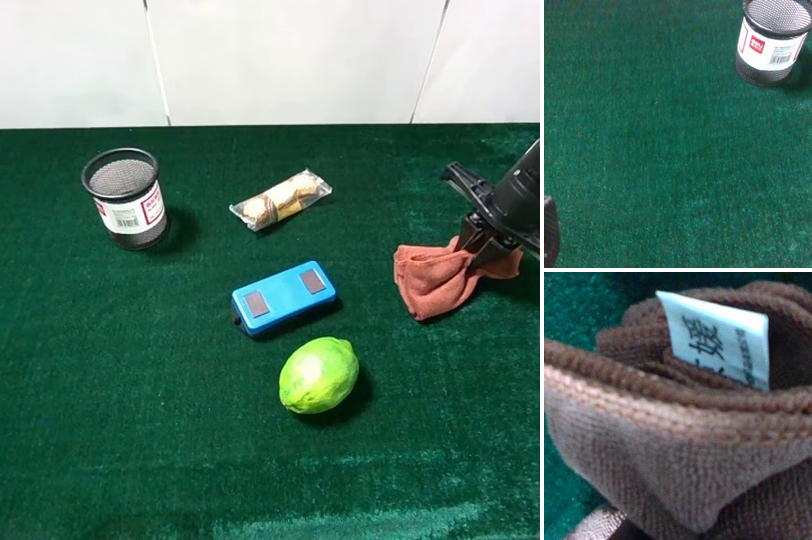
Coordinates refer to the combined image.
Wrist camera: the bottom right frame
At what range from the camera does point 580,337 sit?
0.390ft

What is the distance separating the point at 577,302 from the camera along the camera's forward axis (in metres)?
0.112

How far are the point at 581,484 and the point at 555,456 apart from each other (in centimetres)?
1.9

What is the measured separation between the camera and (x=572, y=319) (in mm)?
116

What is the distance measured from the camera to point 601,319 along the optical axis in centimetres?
11.5

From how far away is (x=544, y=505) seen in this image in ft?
0.579

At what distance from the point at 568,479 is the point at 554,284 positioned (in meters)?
0.092

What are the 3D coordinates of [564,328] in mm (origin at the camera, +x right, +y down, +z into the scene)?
(-39, -27, 118)

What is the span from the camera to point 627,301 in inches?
4.35

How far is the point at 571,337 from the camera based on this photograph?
11.9cm

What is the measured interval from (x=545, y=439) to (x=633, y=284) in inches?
3.20

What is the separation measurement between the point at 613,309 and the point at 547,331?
0.026 metres

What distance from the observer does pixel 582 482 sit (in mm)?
162

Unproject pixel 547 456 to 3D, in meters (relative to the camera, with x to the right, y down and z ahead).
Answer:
(-0.059, 0.023, 0.156)

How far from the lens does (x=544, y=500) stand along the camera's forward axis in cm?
17.4

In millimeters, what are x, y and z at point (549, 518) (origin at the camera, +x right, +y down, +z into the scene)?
(-68, 59, 182)

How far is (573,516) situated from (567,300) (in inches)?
4.52
